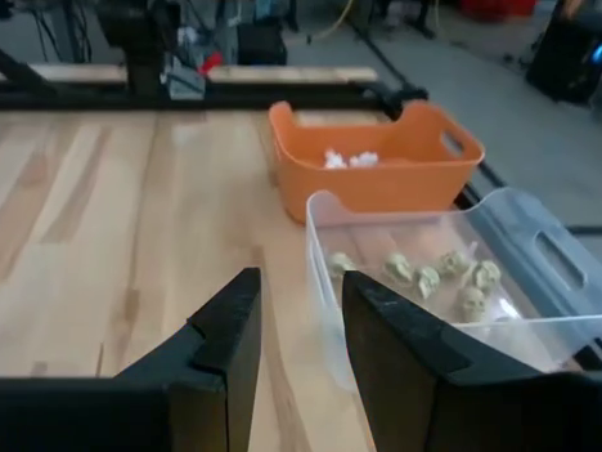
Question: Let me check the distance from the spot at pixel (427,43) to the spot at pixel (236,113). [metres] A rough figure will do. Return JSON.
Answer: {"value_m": 4.0}

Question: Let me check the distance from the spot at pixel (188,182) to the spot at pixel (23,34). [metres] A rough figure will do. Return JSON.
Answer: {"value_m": 1.6}

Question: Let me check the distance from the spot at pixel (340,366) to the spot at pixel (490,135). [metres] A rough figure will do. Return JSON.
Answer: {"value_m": 2.6}

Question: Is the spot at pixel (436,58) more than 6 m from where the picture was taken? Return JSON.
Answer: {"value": false}

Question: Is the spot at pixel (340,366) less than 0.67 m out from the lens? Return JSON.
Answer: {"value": true}

